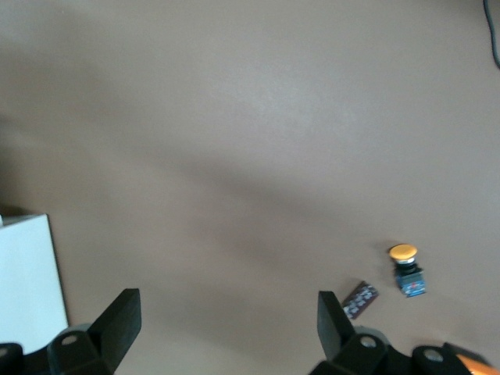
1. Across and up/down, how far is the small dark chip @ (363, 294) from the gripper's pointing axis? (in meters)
Right: 0.199 m / down: 0.154 m.
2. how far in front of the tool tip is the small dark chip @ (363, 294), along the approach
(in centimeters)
31.6 cm.
